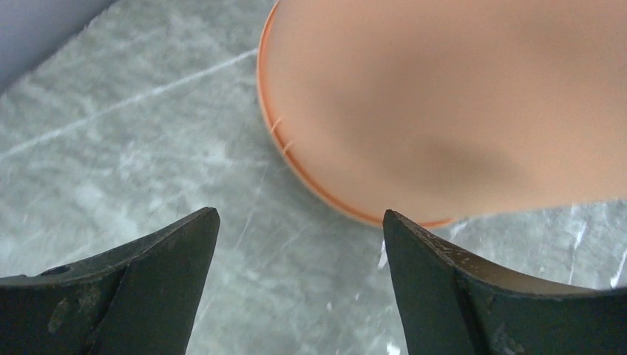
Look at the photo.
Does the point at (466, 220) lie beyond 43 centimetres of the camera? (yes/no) No.
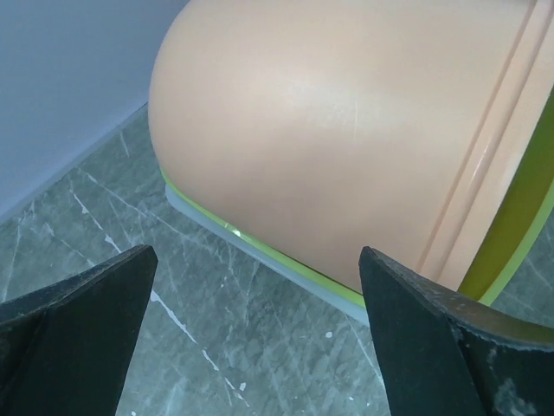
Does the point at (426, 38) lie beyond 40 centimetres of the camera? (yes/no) No.
